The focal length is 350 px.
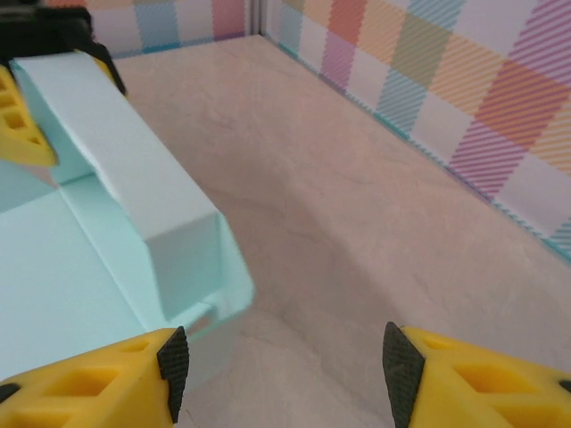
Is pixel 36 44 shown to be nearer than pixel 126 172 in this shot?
No

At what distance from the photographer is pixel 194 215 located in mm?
157

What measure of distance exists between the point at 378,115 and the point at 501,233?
0.308 metres

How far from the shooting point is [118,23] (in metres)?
0.725

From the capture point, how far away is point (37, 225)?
25.1 cm

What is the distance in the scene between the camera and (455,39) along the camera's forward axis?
488 mm

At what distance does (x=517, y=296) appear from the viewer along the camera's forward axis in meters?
0.400

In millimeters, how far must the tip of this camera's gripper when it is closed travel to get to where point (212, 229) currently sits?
84

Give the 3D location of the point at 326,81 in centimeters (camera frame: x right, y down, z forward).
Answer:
(9.7, -28.6, 74.7)

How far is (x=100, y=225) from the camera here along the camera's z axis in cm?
25.5

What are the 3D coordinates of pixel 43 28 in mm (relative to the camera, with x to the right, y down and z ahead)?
(-158, -123, 230)

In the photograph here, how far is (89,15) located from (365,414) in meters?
0.393

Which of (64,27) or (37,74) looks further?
(64,27)

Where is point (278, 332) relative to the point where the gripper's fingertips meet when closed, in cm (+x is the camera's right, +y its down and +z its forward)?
(-0.4, 8.3, 25.9)

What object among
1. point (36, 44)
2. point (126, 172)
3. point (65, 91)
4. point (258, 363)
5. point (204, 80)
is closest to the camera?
point (126, 172)

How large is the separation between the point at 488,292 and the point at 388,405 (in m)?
0.186

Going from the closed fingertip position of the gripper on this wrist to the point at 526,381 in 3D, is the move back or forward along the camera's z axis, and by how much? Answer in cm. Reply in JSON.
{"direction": "back", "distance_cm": 3.1}

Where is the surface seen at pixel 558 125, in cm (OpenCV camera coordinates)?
(33.6, -10.9, 42.0)

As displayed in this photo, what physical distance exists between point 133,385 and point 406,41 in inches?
24.48

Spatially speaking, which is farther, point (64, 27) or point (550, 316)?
point (550, 316)

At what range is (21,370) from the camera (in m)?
0.201

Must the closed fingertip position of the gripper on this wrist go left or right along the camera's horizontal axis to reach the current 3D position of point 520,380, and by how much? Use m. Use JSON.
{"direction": "right", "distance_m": 0.042}

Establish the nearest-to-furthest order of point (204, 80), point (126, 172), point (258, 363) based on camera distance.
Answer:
point (126, 172)
point (258, 363)
point (204, 80)

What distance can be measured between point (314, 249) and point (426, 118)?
0.318 m

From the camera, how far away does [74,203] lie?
261 mm

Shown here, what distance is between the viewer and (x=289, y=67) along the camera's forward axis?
29.32 inches

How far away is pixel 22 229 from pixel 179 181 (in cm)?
16.0
